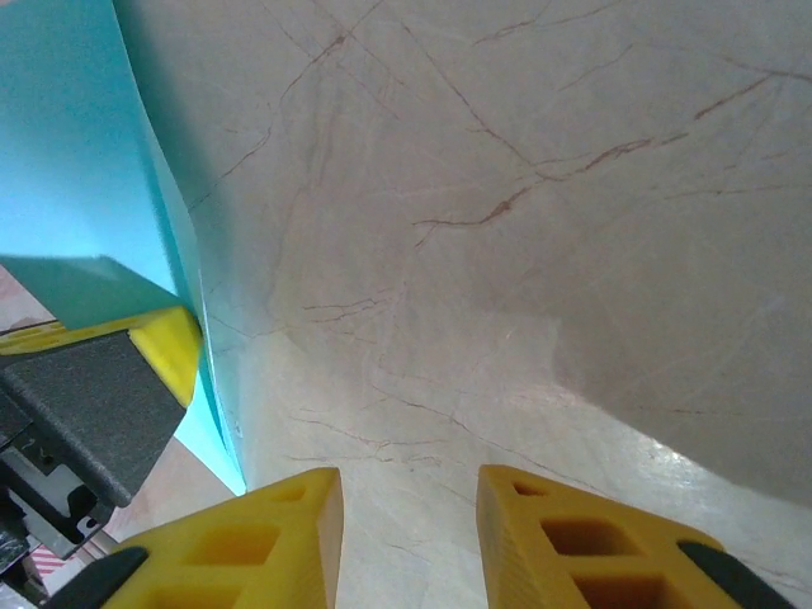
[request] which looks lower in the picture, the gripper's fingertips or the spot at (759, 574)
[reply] the spot at (759, 574)
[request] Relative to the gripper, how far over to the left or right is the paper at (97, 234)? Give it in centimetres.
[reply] 11.2 cm to the left
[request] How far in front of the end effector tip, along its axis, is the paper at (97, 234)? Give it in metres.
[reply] 0.104 m
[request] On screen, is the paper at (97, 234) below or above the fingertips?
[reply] above
